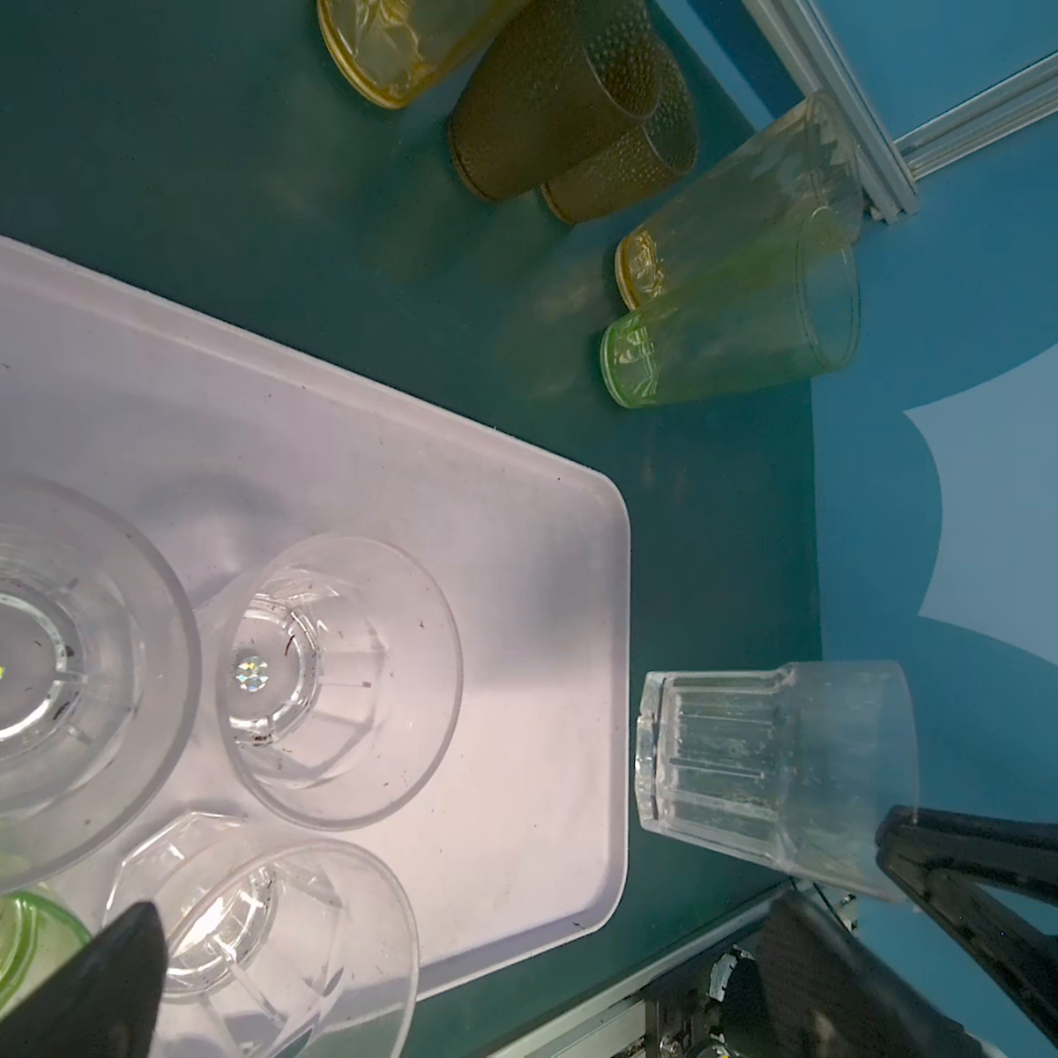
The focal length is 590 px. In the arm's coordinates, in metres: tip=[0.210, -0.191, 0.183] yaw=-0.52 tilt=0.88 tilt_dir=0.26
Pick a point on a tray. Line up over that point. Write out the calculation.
Tray: pixel (12, 361)
Where the gripper would land: (162, 767)
Gap right in the picture ~ -0.052 m
Gap up in the picture ~ 0.131 m
Picture right, in the arm's axes = (cos(yaw), sin(yaw)) = (cos(-0.52), sin(-0.52)) = (0.868, -0.497)
Picture up, in the arm's axes = (-sin(yaw), cos(yaw)) = (0.497, 0.868)
Move = gap right * picture right + gap up * picture up = -0.052 * (0.868, -0.497) + 0.131 * (0.497, 0.868) = (0.020, 0.140) m
New position = tip + move = (0.210, -0.191) + (0.020, 0.140) = (0.230, -0.051) m
Length of the move = sqrt(0.020**2 + 0.140**2) = 0.141 m
Lined up before moving (within 0.02 m)? 0.141 >= 0.02, so no
